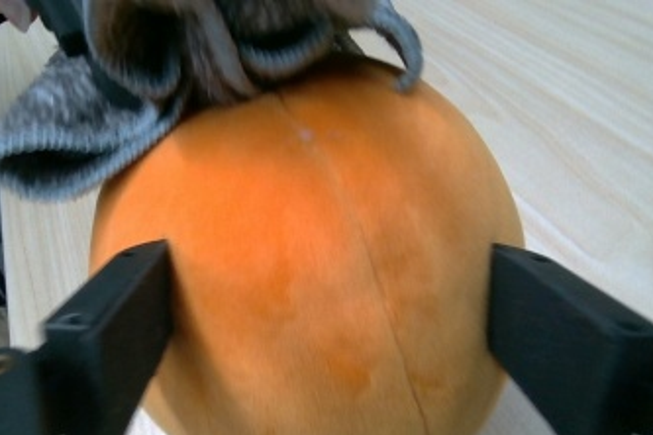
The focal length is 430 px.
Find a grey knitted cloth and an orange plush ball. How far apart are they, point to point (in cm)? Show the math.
Grey knitted cloth: at (65, 140), depth ≈ 10.4 cm
Orange plush ball: at (320, 193), depth ≈ 9.1 cm
Gap across the image ≈ 6.3 cm
Depth gap = 10.4 - 9.1 = 1.3 cm
Distance = sqrt(gap across the image^2 + depth gap^2) = sqrt(6.3^2 + 1.3^2) = 6.4 cm
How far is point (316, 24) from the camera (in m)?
0.098
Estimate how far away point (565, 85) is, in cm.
22.3
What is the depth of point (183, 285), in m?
0.085
